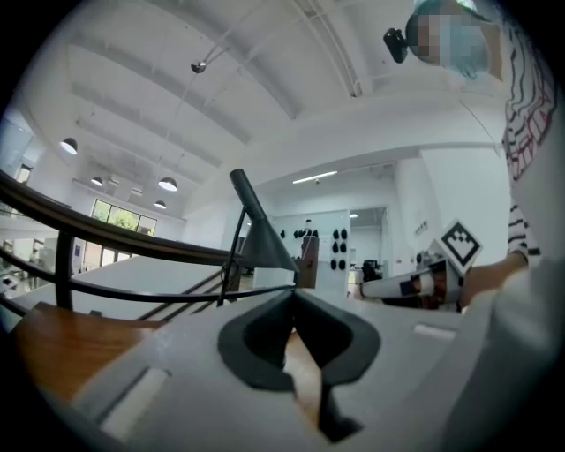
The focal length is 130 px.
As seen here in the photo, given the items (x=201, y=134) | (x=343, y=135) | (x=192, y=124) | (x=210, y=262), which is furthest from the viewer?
(x=201, y=134)

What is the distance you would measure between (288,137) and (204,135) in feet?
8.45

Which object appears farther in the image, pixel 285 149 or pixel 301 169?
pixel 285 149

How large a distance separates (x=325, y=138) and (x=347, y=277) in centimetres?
290.3

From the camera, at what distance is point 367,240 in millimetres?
5602

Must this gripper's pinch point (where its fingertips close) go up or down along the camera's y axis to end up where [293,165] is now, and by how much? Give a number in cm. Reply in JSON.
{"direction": "up", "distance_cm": 94.7}

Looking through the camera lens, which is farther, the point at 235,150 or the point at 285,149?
the point at 235,150

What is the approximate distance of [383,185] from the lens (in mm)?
2971

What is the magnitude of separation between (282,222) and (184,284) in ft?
10.97

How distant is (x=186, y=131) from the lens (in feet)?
8.88

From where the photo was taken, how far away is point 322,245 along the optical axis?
3.46 metres

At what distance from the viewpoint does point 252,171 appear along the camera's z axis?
266.1 centimetres

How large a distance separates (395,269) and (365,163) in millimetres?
1723

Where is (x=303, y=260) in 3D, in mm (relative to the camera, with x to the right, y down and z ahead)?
(139, 374, 1325)

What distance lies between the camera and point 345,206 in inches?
133.95

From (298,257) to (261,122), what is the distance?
3.63 m

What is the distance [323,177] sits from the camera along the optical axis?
4.05 meters

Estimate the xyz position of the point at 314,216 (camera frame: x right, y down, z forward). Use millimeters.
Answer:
(735, -220, 3857)

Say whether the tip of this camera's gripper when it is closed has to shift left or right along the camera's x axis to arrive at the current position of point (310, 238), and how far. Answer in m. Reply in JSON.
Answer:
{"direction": "right", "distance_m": 0.226}

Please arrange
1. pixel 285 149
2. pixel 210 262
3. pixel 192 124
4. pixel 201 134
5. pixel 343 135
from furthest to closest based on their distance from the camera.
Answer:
pixel 201 134, pixel 192 124, pixel 285 149, pixel 343 135, pixel 210 262

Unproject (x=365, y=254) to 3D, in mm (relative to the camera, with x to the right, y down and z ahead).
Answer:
(3416, 1385, 5514)

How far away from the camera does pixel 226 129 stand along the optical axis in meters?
2.69

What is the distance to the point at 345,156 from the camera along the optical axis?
4.730 feet

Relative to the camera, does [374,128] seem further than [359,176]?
No

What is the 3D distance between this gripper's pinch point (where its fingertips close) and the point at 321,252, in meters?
3.48

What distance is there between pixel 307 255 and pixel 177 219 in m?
7.16

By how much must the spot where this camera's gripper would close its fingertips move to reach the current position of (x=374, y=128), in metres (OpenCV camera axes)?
(1.065, -1.265, 1.189)
